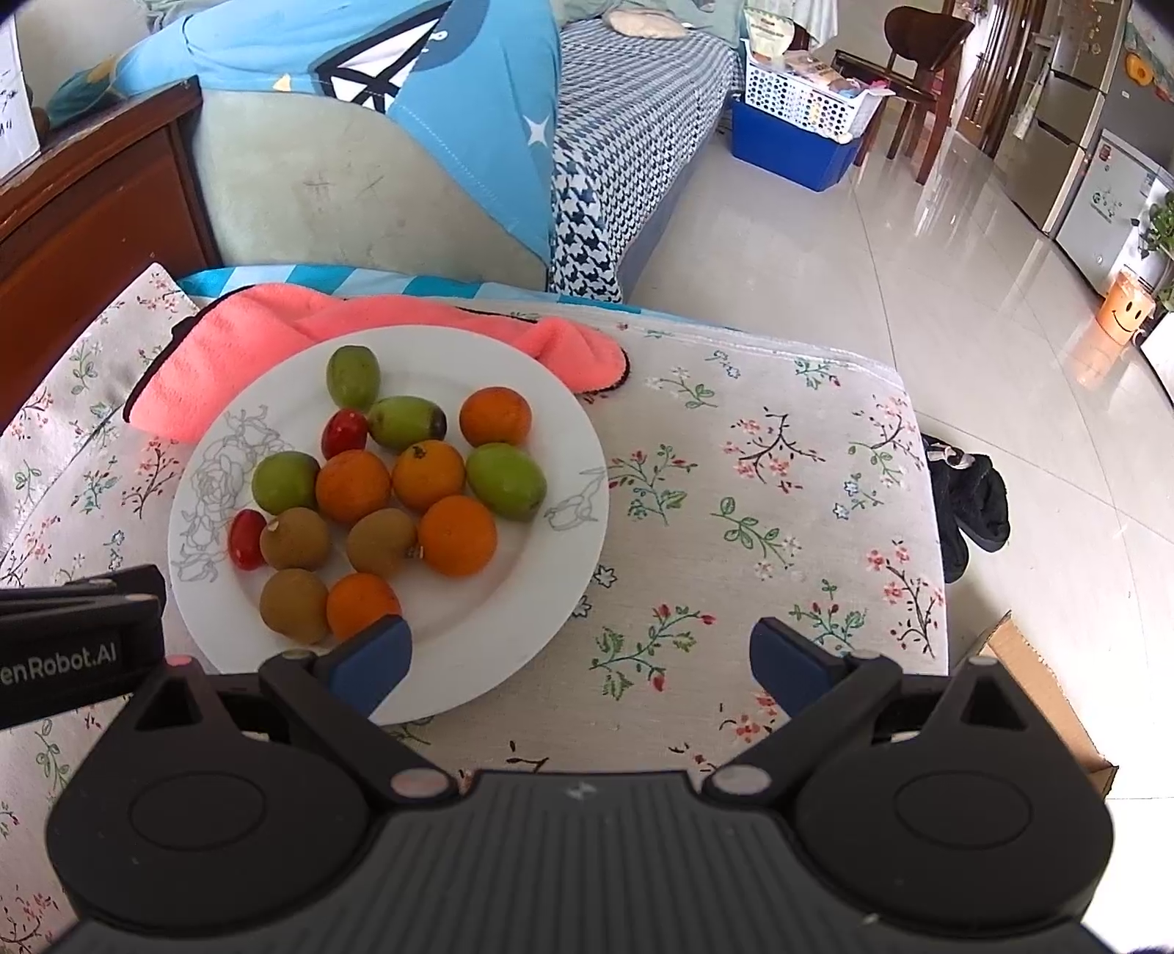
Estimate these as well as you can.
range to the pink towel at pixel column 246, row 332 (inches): 10.6
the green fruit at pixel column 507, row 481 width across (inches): 1.4
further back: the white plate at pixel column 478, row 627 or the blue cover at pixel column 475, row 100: blue cover
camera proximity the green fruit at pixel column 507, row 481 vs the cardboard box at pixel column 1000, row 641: green fruit
